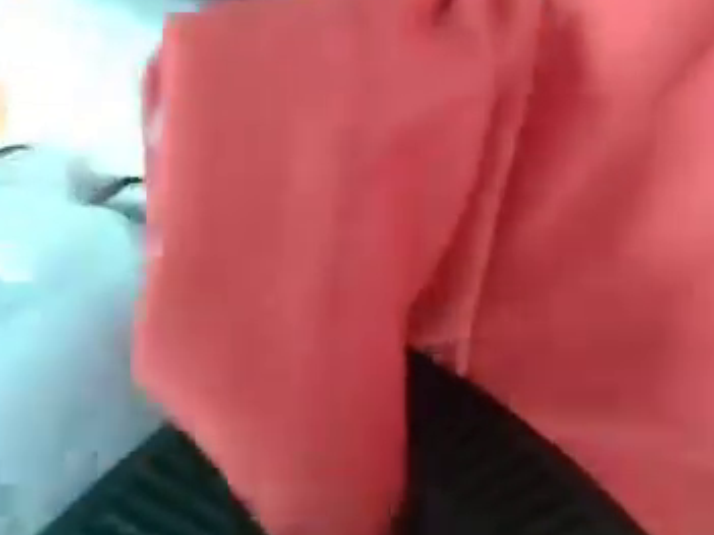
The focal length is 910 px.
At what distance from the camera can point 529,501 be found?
9.8 cm

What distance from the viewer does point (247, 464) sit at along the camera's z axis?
109 millimetres

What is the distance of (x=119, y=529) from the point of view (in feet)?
0.305

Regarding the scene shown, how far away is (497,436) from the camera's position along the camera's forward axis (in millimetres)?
109

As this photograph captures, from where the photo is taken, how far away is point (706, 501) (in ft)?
0.409

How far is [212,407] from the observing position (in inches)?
4.28

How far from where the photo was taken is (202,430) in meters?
0.108

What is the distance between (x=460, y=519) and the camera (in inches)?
3.82
